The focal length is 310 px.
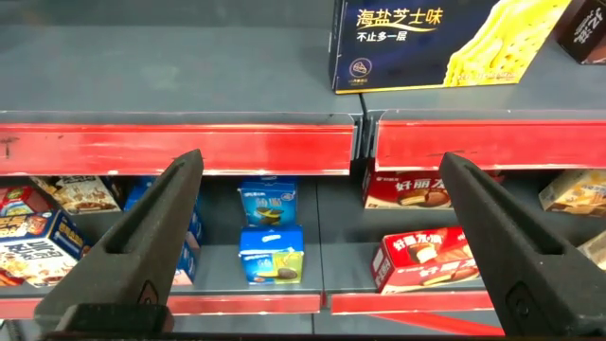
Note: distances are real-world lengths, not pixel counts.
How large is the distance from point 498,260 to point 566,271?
0.054ft

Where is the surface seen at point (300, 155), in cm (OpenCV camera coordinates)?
(-0.1, -1.1, 23.1)

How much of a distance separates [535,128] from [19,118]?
1.248 feet

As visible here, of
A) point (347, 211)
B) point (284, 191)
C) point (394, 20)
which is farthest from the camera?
point (347, 211)

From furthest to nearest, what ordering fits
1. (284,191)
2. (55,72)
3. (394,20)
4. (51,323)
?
1. (284,191)
2. (55,72)
3. (394,20)
4. (51,323)

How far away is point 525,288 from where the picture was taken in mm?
76

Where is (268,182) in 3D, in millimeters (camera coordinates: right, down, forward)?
(-58, 21, 531)

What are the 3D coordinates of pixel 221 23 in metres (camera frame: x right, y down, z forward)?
(-0.086, -0.156, 0.327)

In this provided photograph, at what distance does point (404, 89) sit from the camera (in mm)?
243

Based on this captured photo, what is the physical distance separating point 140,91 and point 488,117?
0.873ft

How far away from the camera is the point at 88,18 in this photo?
0.334m

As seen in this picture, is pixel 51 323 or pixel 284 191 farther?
pixel 284 191

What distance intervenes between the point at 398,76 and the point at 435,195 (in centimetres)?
44.5

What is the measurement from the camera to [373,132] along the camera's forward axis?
0.233 metres

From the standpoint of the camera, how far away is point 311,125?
222mm

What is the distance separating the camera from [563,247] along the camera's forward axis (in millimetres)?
77

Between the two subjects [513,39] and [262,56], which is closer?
[513,39]

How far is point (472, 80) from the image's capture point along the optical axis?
24.2 cm

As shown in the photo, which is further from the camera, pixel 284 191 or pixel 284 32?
pixel 284 191

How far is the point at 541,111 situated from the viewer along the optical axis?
0.740ft

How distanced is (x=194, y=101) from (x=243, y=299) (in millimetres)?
427

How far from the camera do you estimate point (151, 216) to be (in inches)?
3.44
